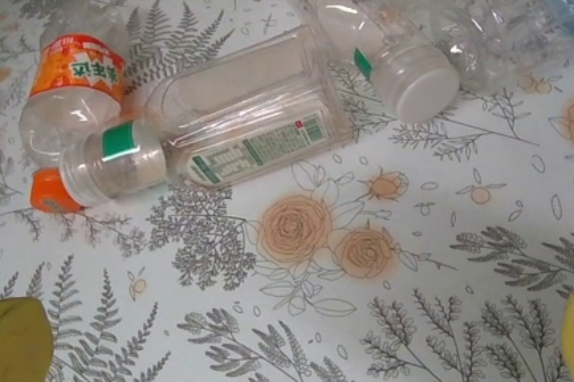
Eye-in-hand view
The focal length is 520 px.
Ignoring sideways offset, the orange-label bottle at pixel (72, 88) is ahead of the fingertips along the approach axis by 23.7 cm.
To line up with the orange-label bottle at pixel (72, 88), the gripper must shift left.
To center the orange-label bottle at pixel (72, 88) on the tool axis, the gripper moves 14.3 cm to the left and 4.7 cm down.
